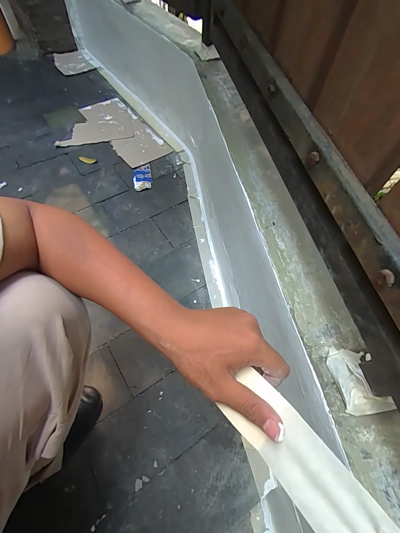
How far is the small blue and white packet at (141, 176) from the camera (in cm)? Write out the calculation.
Edge pixels: (142, 165), (142, 190)
True size: about 9.4 cm
Apparent size = 190 - 165 = 25 px
Focal length: about 250 px
Depth = focal length * true size / apparent size = 250 * 9.4 / 25 = 94.0 cm
